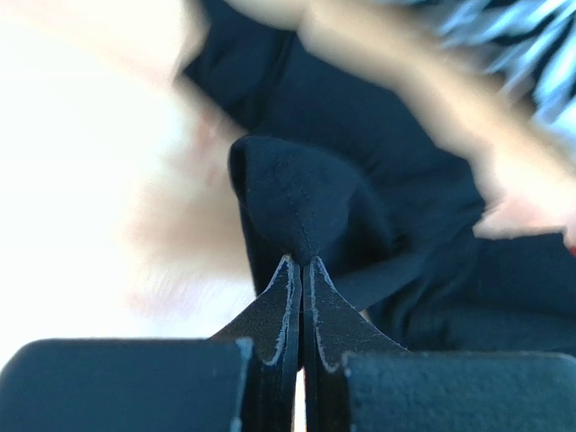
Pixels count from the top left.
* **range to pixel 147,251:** 31.0 centimetres
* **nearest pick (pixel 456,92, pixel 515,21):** Pixel 515,21
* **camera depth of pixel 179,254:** 31.9 centimetres
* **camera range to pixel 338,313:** 9.3 centimetres
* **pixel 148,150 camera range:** 31.4 centimetres
